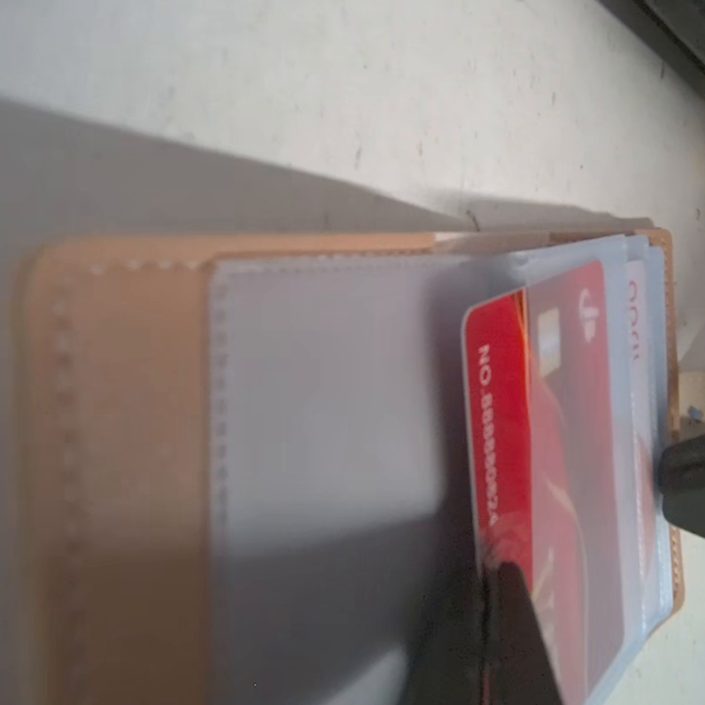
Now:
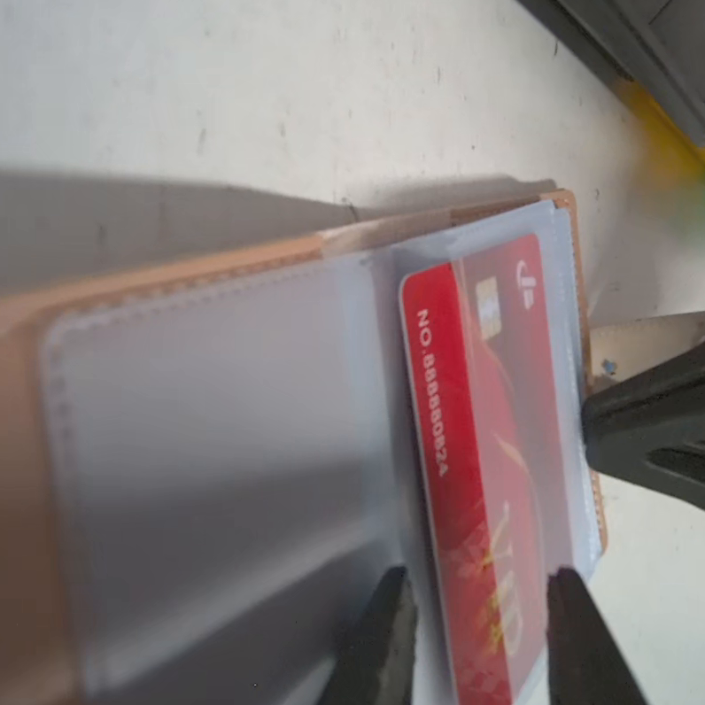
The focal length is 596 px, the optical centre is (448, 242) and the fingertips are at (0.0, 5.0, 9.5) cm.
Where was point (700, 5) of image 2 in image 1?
out of view
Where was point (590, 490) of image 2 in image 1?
[664, 542]
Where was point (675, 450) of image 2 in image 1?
out of view
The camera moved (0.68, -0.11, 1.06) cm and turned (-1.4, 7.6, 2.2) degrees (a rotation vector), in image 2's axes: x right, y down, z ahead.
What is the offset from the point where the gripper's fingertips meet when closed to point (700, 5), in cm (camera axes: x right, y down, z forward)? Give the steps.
Same point in image 1: out of view, so can't triangulate
Depth by eye: about 15.7 cm
Right of the camera: about 6.6 cm
Down from the camera: about -5.9 cm
From the fingertips = (right, down, depth) - fingertips = (6.6, -5.9, 15.7) - (0.0, 5.0, 9.5) = (6.6, -10.9, 6.2) cm
Would the fingertips close on that exact spot? no
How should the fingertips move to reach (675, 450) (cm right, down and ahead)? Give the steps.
Same point in image 1: out of view, so can't triangulate
Depth by eye: about 16.9 cm
Right of the camera: about 6.4 cm
Down from the camera: about 5.5 cm
From the fingertips = (right, down, depth) - fingertips = (6.4, 5.5, 16.9) - (0.0, 5.0, 9.5) = (6.4, 0.5, 7.4) cm
Would the fingertips close on that exact spot? no
